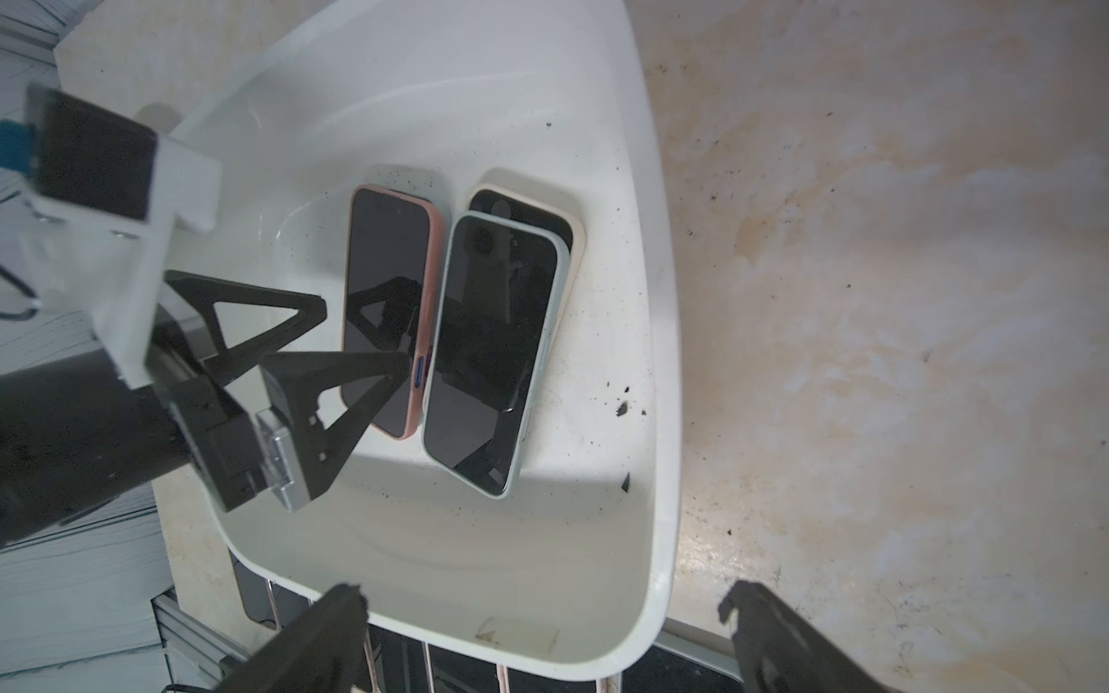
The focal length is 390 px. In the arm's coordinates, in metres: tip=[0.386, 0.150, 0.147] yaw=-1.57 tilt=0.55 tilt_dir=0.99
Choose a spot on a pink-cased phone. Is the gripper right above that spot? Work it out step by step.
Pink-cased phone: at (383, 210)
Spot straight below the gripper: (662, 425)
Error right in the picture ≈ -0.171 m
Error up in the picture ≈ 0.113 m
Picture right, in the arm's axes = (cos(yaw), sin(yaw)) = (cos(-1.57), sin(-1.57)) = (0.001, -1.000)
Picture up, in the arm's axes = (-sin(yaw), cos(yaw)) = (1.000, 0.001)
Move = error right × picture right + error up × picture up = -0.171 × (0.001, -1.000) + 0.113 × (1.000, 0.001) = (0.113, 0.171) m
Goal = tip + move = (0.386, 0.150) + (0.113, 0.171) = (0.499, 0.321) m
Length of the move = √(0.113² + 0.171²) = 0.205 m
Lined up (within 0.02 m)? 0.205 ≥ 0.02, so no
